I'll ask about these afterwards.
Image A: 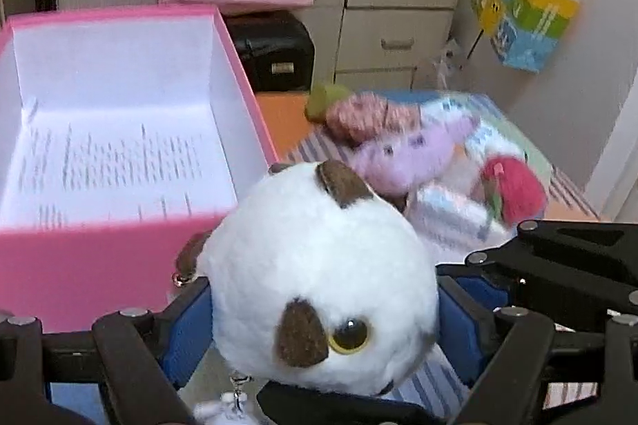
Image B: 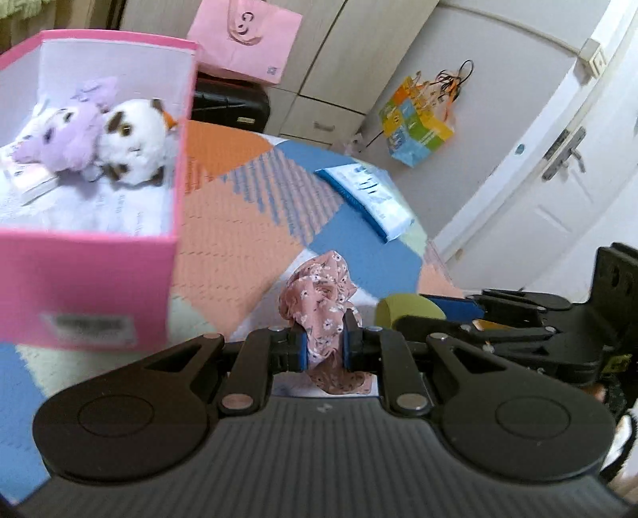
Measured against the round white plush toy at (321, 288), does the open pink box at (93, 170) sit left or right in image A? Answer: left
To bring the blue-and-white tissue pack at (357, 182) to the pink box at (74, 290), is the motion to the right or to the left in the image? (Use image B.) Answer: left
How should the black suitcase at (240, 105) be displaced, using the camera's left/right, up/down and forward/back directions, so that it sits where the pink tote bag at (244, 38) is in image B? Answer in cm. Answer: 1.0 centimeters to the right, 20.0 centimeters up, 7.6 centimeters back
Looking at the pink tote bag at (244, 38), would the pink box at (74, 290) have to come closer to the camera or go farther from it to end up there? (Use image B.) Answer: farther
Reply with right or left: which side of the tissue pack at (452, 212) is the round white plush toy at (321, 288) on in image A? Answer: left
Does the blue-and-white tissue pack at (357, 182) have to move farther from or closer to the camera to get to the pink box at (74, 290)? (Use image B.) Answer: closer
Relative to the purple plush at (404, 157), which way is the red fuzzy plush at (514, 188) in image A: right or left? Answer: right
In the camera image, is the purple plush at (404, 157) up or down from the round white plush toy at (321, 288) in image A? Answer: up
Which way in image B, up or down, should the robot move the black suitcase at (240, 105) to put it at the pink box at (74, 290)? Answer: down
